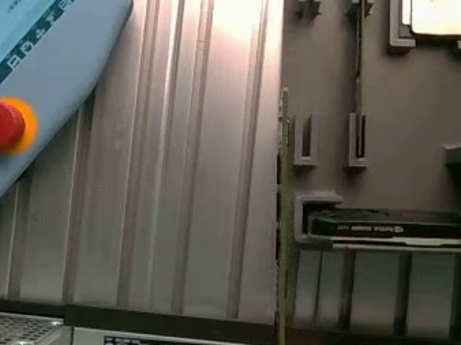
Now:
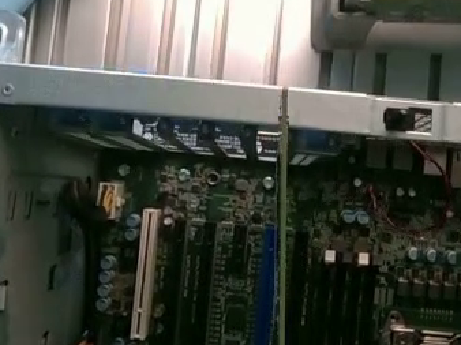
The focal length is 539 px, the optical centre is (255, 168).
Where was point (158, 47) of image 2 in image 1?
[121, 248]
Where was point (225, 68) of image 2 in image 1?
[189, 270]
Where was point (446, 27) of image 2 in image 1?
hidden
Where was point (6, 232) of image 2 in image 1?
out of view
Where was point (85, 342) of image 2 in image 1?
out of view
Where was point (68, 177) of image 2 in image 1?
out of view
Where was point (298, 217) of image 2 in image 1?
out of view
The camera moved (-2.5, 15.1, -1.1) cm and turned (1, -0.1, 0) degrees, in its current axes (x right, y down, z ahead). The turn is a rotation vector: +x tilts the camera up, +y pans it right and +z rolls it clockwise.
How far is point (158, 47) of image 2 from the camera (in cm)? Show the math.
Same point in image 1: (121, 248)
Lens distortion: small
Without the rotation = (121, 248) rotated by (-1, 0.1, 0) degrees = (122, 258)
Parallax in y = 258 − 47 = 211 px
Pixels from centre = 258 − 168 = 90 px
Depth = (focal length × move down − pixels from centre × move ahead) / parallax = (539 × 15.1 − 90 × (-1.1)) / 211 = (8138.9 − (-99)) / 211 = 8237.9 / 211 = 39.0 cm
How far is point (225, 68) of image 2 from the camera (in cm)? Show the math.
Same point in image 1: (189, 270)
Lens distortion: small
Without the rotation = (189, 270) rotated by (-1, 0.1, 0) degrees = (190, 280)
Parallax in y = 280 − 68 = 212 px
Pixels from centre = 280 − 168 = 112 px
Depth = (focal length × move down − pixels from centre × move ahead) / parallax = (539 × 15.1 − 112 × (-1.1)) / 212 = (8138.9 − (-123.2)) / 212 = 8262.1 / 212 = 39.0 cm
